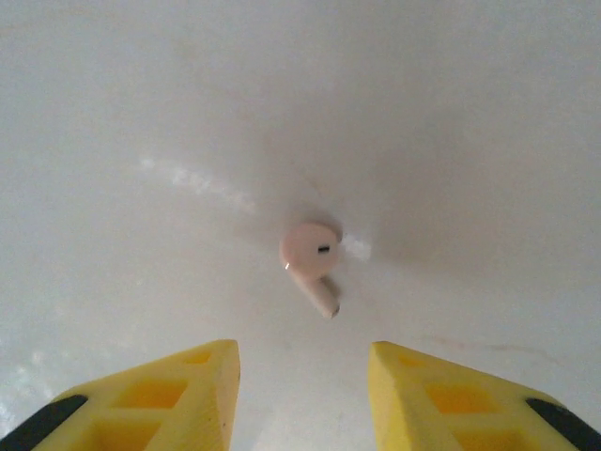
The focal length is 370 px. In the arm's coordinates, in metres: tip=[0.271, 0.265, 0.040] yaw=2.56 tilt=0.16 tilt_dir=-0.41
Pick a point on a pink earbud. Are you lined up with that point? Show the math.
Pink earbud: at (312, 258)
Going straight down, the gripper lands at: (316, 293)
Offset right in the image ≈ -0.002 m
Offset up in the image ≈ 0.013 m
Image right, in the arm's axes = (cos(yaw), sin(yaw)) = (cos(2.56), sin(2.56)) = (-0.836, 0.549)
Image up, in the arm's axes = (-sin(yaw), cos(yaw)) = (-0.549, -0.836)
Move = offset right × image right + offset up × image up = -0.002 × (-0.836, 0.549) + 0.013 × (-0.549, -0.836) = (-0.005, -0.012) m
Goal = tip + move = (0.271, 0.265) + (-0.005, -0.012) = (0.266, 0.253) m
Length of the move = √((-0.005)² + (-0.012)²) = 0.013 m
Lined up (within 0.02 m)? 0.013 < 0.02, so yes
